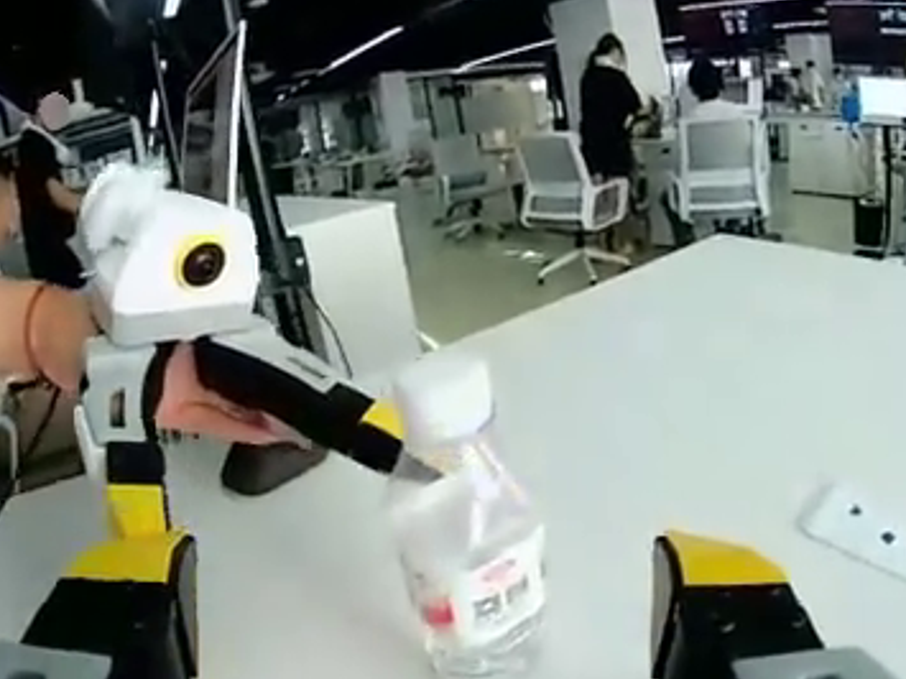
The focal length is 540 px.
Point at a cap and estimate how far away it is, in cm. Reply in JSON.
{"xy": [447, 399], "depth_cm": 16.2}
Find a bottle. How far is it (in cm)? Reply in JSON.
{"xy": [465, 527], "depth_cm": 16.8}
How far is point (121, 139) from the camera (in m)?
4.187
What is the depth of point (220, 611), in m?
0.283
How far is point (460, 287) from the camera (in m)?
3.433
